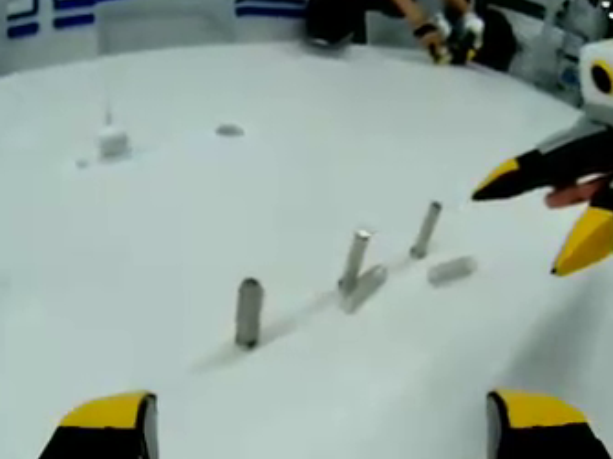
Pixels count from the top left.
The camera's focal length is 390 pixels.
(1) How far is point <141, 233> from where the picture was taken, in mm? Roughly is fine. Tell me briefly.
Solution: Somewhere near 330 millimetres.
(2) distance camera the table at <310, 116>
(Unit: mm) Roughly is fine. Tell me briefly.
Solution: Looks like 620 millimetres.
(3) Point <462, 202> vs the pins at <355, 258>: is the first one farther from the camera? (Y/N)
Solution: Y.
